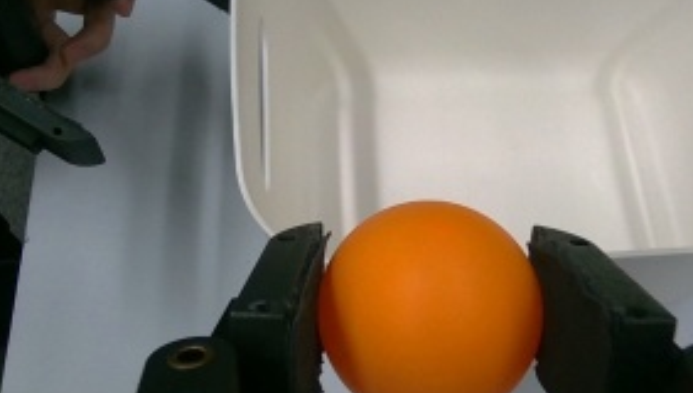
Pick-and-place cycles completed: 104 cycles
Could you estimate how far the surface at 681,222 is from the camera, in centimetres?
That's 31.3 cm.

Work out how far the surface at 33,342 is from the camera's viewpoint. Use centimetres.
Somewhere near 29.3 cm.

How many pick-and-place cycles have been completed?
104 pick-and-place cycles have been completed.

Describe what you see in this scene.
A dark gripper is holding an orange ball near the edge of a white bin on a pale grey surface. At the upper left, part of a person's hand can be seen next to another dark piece of equipment.

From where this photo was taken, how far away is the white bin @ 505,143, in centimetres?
34.3 cm, roughly.

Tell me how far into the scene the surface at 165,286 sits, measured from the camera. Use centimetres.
I'd say 30.6 cm.

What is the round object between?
The two dark gripper jaws

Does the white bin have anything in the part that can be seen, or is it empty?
It looks empty

